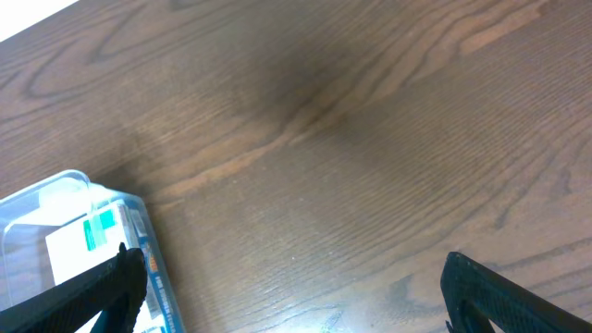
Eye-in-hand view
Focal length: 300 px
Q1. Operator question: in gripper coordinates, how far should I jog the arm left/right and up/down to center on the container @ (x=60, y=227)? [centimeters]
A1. To center the container @ (x=60, y=227) on the tool axis, the gripper moves 28.8 centimeters to the left and 15.0 centimeters down.

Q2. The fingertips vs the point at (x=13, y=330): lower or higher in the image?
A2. In the image, the fingertips appear higher than the point at (x=13, y=330).

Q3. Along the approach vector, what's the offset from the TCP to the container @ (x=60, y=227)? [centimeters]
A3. Counting only the direction the gripper points, the container @ (x=60, y=227) is ahead of the jaw tips by 22.7 centimeters.

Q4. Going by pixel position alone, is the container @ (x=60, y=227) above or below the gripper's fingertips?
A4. The container @ (x=60, y=227) appears above the gripper's fingertips in the photo.

